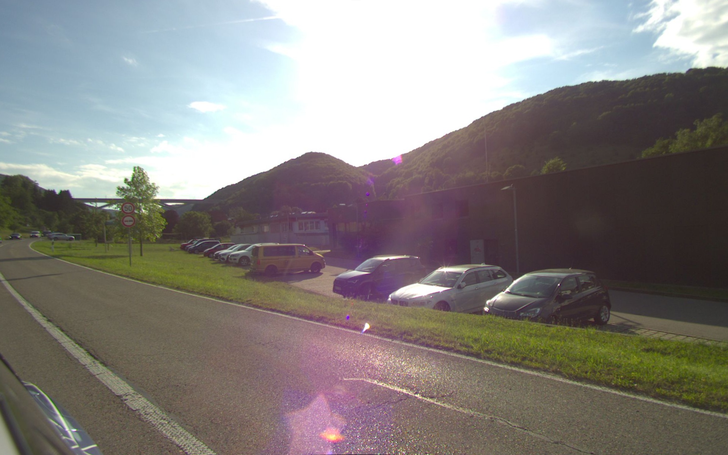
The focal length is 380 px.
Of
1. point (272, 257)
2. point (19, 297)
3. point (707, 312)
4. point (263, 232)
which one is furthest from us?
point (263, 232)

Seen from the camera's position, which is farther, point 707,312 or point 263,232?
point 263,232

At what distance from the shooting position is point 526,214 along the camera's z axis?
22536 mm

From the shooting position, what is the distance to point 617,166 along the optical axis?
18.4 metres

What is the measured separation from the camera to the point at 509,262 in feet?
77.9

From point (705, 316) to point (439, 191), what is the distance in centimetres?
1887

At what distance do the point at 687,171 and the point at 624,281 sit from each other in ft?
17.9

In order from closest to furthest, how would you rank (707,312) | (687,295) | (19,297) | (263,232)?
(19,297) → (707,312) → (687,295) → (263,232)

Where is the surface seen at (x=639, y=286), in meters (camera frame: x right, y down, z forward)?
(11.92, 2.46, 16.03)

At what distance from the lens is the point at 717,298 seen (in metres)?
13.2

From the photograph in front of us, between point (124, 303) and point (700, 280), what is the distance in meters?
21.0

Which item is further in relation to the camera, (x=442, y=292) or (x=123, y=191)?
(x=123, y=191)

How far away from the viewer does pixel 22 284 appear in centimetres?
1158

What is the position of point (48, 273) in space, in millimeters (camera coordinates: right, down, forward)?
(-12163, 1814, 14852)

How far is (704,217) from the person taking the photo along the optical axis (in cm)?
1567

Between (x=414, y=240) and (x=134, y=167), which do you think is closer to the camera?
(x=414, y=240)

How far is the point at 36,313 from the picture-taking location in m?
7.16

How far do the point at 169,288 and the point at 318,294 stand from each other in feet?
22.8

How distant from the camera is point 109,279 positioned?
42.2 feet

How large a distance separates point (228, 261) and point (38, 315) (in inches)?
971

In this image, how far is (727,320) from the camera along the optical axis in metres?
10.2

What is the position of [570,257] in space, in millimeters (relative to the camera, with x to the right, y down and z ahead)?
(11448, 1641, 20450)

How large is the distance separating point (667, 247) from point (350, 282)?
14.3m
